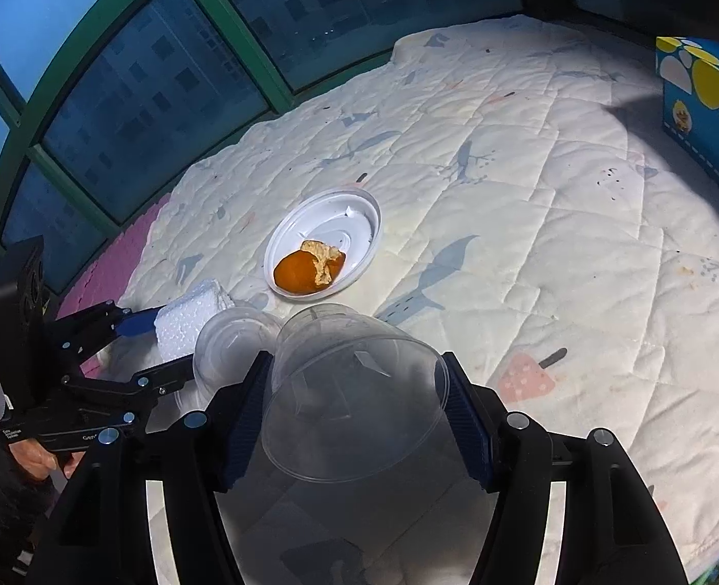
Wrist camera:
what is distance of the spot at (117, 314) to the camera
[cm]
The distance between the lens and the spot at (117, 314) is 19.6 cm.
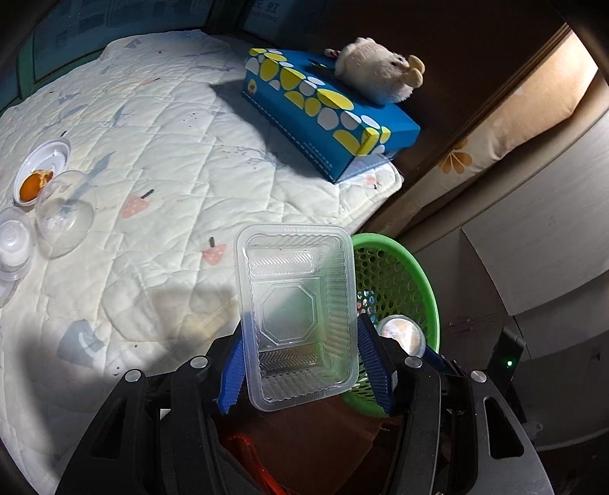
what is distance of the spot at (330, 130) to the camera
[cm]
The distance between the lens and the spot at (330, 130) is 21.7 cm.
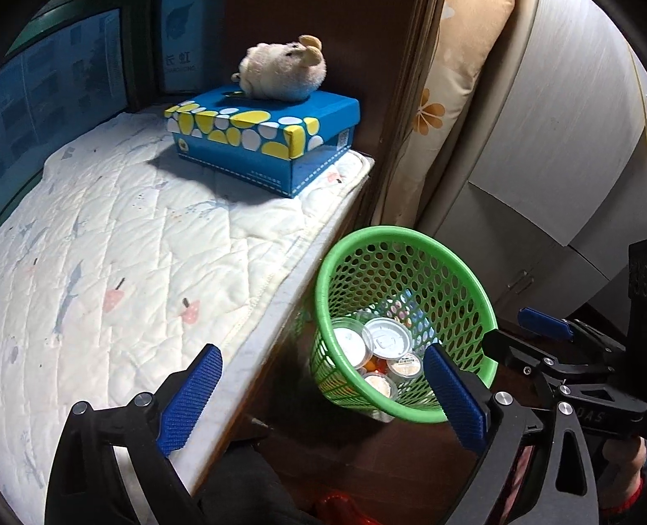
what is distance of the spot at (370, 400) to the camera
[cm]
The distance between the lens and the spot at (370, 400) is 21.2 cm.
